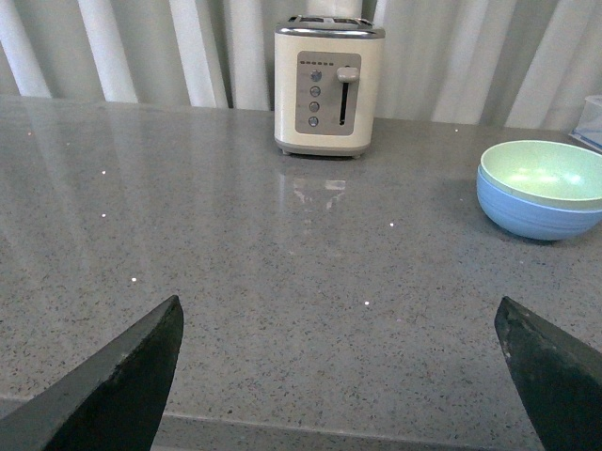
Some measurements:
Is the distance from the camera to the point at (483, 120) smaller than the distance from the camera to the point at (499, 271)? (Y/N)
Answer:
N
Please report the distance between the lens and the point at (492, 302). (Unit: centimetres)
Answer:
about 32.0 centimeters
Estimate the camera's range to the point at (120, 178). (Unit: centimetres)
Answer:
about 51.2 centimeters
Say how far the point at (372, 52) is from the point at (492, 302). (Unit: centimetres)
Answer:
about 34.6 centimeters
